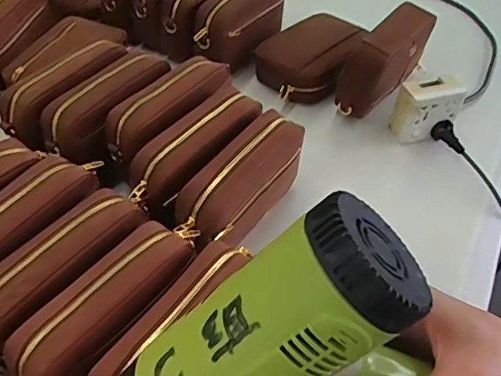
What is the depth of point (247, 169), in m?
0.565
